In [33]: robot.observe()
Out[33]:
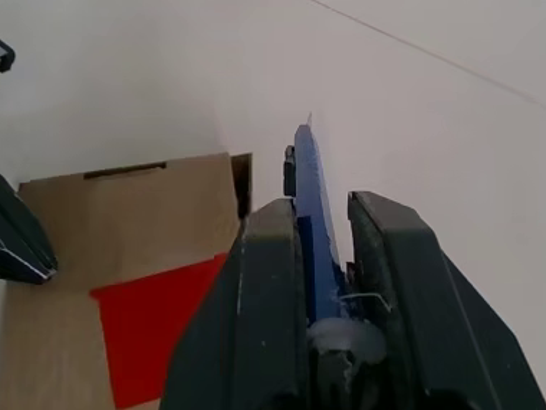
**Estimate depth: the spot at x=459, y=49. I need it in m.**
Around 0.352 m.

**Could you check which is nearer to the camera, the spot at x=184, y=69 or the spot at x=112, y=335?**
Going with the spot at x=112, y=335.

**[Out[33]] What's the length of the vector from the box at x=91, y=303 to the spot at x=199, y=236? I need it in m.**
It's about 0.045 m.

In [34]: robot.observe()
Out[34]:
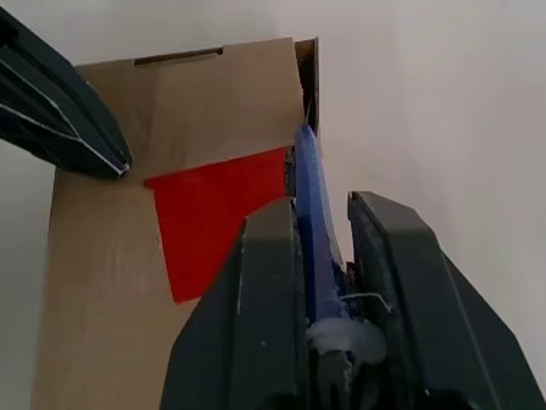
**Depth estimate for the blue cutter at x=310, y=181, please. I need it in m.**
It's 0.109 m away.

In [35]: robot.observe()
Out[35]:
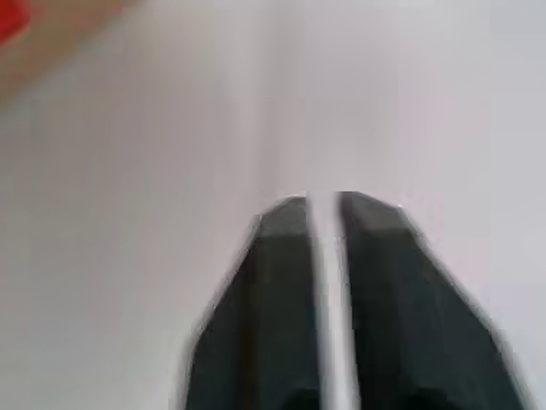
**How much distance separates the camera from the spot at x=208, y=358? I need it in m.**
It's 0.069 m away.

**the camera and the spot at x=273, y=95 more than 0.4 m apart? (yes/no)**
no

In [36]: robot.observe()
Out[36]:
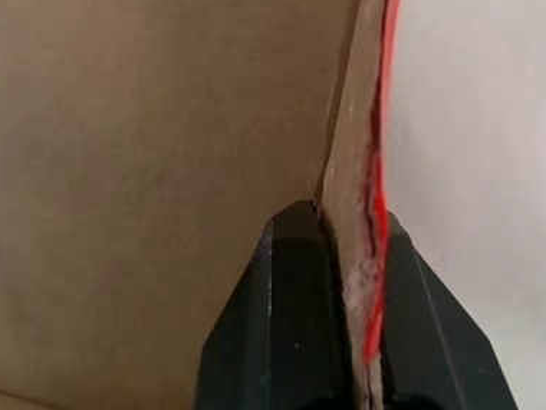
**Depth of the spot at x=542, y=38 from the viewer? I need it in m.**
Approximately 0.124 m.

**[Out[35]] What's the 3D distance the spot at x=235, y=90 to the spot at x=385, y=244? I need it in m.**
Best guess: 0.095 m.

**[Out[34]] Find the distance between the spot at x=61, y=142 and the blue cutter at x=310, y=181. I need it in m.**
It's about 0.092 m.

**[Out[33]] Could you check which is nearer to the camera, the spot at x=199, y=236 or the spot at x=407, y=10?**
The spot at x=199, y=236.

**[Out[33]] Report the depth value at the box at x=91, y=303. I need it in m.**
0.208 m from the camera.

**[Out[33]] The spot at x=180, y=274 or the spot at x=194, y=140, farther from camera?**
Farther: the spot at x=194, y=140

